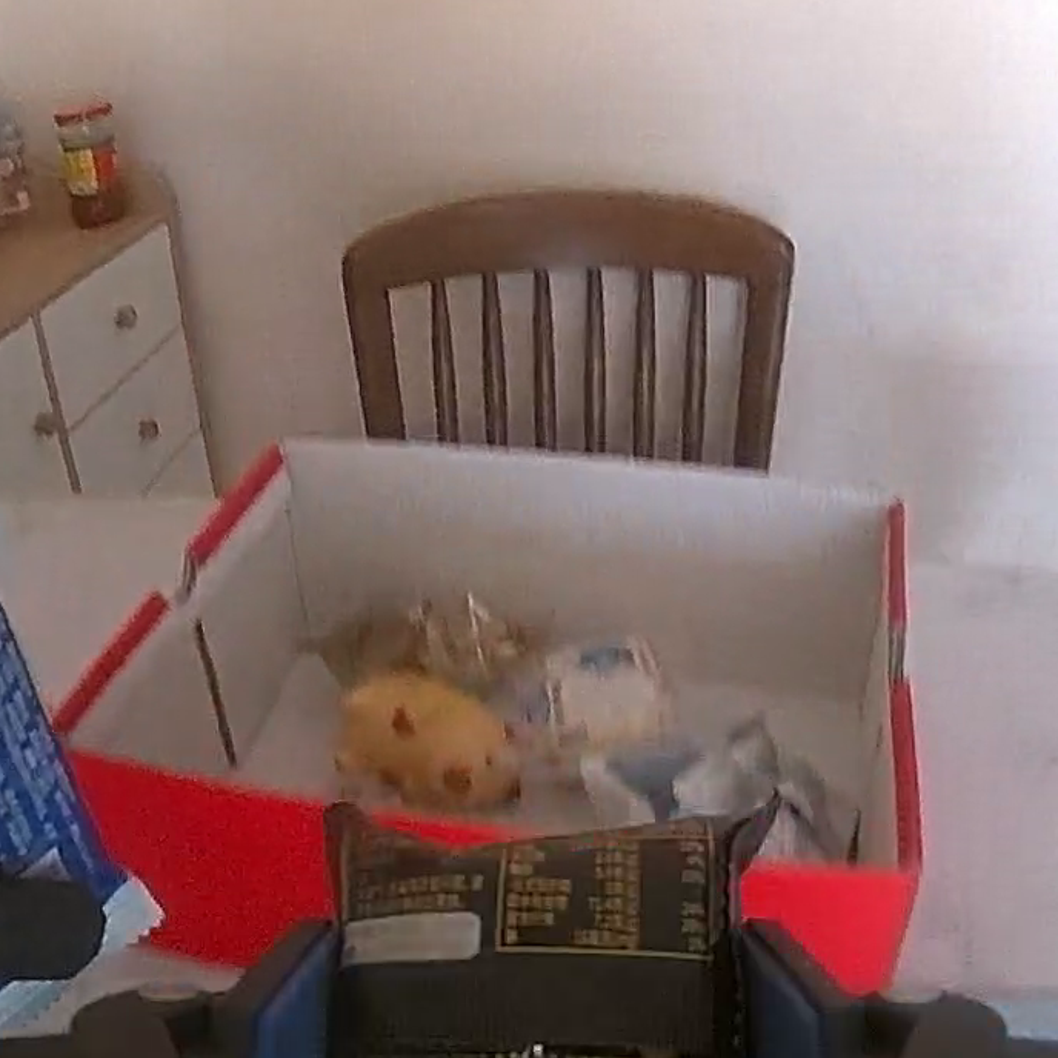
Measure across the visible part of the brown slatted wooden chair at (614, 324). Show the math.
Actual span ~ 44.0 cm
Opposite edges: (343, 302), (784, 339)
Apparent span = sqrt((784 - 343)**2 + (339 - 302)**2) = 443 px
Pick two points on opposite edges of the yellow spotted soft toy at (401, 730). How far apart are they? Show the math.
Actual span ~ 7.8 cm
Opposite edges: (339, 700), (517, 787)
Apparent span = sqrt((517 - 339)**2 + (787 - 700)**2) = 198 px
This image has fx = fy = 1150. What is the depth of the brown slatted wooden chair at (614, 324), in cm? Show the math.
Distance = focal length * actual span / apparent span = 1150 * 44.0 / 443 = 114.2 cm
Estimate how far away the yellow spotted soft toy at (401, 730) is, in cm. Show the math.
Distance = focal length * actual span / apparent span = 1150 * 7.8 / 198 = 45.3 cm
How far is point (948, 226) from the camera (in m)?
1.067
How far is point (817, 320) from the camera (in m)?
1.159
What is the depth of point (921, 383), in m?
1.181
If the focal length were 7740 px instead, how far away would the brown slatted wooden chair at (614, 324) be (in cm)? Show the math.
Distance = focal length * actual span / apparent span = 7740 * 44.0 / 443 = 768.8 cm
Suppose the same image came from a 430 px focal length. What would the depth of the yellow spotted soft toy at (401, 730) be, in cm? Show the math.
Distance = focal length * actual span / apparent span = 430 * 7.8 / 198 = 16.9 cm
